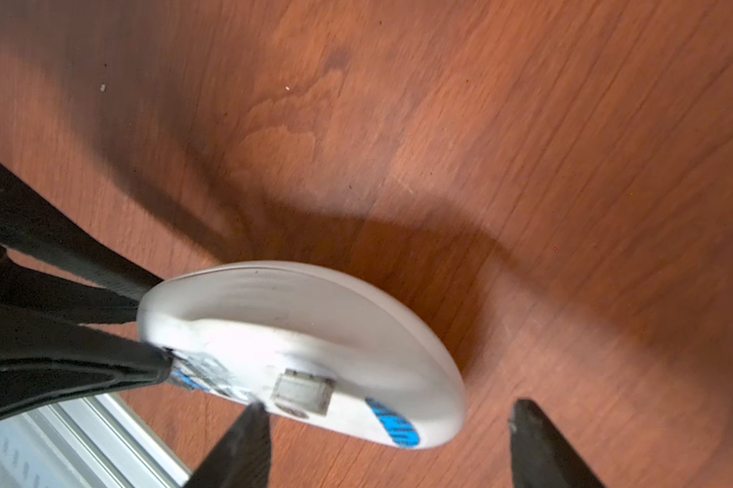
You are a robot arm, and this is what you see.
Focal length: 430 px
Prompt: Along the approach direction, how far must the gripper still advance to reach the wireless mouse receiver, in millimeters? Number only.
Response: 20

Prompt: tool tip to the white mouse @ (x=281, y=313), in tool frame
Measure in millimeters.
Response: left by 34, up by 3, forward by 31

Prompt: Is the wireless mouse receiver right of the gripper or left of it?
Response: left

